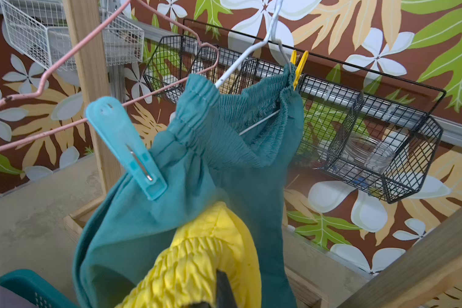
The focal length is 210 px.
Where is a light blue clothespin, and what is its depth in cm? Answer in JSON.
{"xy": [125, 148], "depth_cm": 10.1}
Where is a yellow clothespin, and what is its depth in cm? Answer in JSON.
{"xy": [299, 67], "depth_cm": 31.5}
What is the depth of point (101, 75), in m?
0.372
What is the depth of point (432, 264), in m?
0.189
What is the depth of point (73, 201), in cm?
57.0
